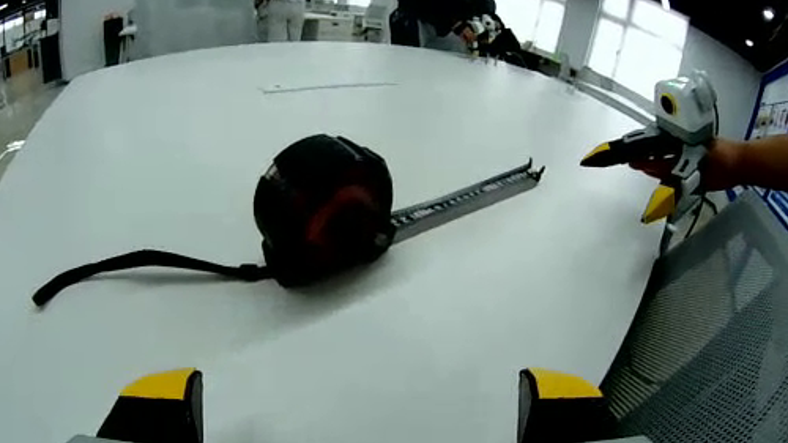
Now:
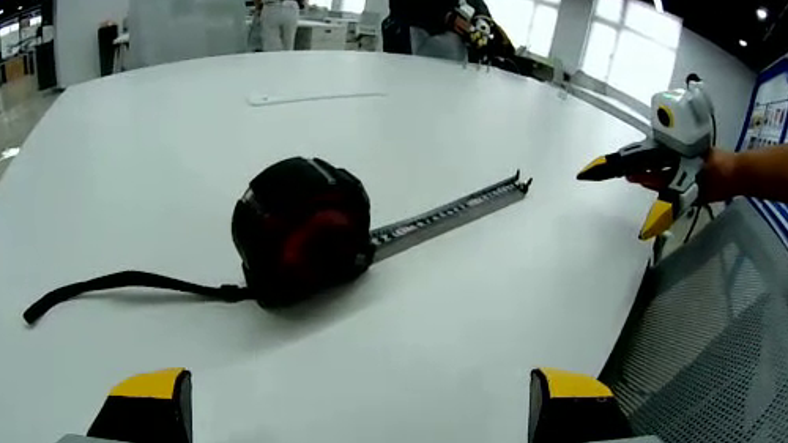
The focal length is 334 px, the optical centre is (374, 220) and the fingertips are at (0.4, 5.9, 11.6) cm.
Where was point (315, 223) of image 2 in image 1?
[340, 200]
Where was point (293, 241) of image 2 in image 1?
[318, 218]
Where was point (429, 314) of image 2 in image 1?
[447, 296]
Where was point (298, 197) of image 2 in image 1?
[324, 173]
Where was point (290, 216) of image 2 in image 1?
[315, 192]
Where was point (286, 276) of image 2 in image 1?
[306, 255]
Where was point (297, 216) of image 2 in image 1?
[322, 192]
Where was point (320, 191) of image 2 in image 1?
[346, 167]
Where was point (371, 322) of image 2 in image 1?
[390, 303]
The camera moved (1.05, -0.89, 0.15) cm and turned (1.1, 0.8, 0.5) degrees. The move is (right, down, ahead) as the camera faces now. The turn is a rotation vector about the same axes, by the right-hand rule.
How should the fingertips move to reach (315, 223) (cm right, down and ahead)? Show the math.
Match in image 1: (340, 200)
Lens distortion: small
Without the rotation = (340, 200) rotated by (-1.1, -0.8, -0.5) degrees = (335, 207)
Disparity in x = 335 - 315 = 20 px
Pixels from centre = 335 - 374 = -39 px
Depth = (focal length * move right - pixels from centre * move ahead) / disparity = (334 * 1.05 - (-39) * 0.15) / 20 = (350.7 - (-5.85)) / 20 = 356.55 / 20 = 17.8 cm
Right of the camera = (x - centre x) * depth / focal length = (315 - 374) * 17.8 / 334 = -3.1 cm
Down from the camera = (y - centre y) * depth / focal length = (223 - 220) * 17.8 / 334 = 0.2 cm
From the fingertips = (right, down, depth) - fingertips = (-3.1, 0.2, 17.8) - (0.4, 5.9, 11.6) = (-3.5, -5.7, 6.2) cm
Between the fingers? no
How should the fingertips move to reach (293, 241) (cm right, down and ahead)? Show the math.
Match in image 1: (318, 218)
Lens distortion: small
Without the rotation = (318, 218) rotated by (-1.1, -0.8, -0.5) degrees = (313, 225)
Disparity in x = 313 - 293 = 20 px
Pixels from centre = 313 - 374 = -61 px
Depth = (focal length * move right - pixels from centre * move ahead) / disparity = (334 * 1.05 - (-61) * 0.15) / 20 = (350.7 - (-9.15)) / 20 = 359.85 / 20 = 18.0 cm
Right of the camera: about -4.5 cm
Down from the camera: about 1.2 cm
From the fingertips = (right, down, depth) - fingertips = (-4.5, 1.2, 18.0) - (0.4, 5.9, 11.6) = (-4.9, -4.7, 6.4) cm
Between the fingers? no
